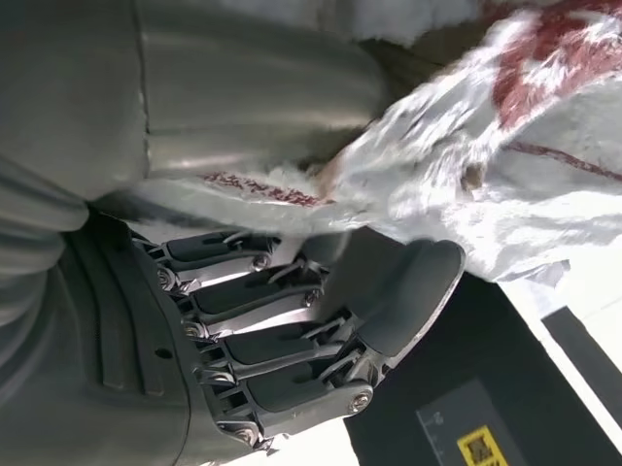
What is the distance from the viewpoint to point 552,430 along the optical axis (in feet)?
0.749

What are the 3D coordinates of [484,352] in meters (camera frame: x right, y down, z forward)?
(0.115, 0.079, 0.267)

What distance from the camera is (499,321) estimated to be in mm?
272

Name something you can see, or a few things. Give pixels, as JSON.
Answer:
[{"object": "parcel", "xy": [593, 127]}]

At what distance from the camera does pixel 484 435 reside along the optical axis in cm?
24.5

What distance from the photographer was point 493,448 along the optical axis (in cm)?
23.9

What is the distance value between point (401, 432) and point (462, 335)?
0.076m

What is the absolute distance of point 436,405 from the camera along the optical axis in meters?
0.267

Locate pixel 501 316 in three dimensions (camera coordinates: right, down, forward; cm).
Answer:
(12.9, 5.7, 27.3)

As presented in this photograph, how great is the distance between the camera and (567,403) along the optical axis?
231mm

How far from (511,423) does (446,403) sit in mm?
40

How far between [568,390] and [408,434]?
0.335ft

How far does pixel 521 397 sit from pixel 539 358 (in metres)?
0.027

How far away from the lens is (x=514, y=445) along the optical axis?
234mm

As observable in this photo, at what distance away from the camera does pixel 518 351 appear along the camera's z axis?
25.8cm
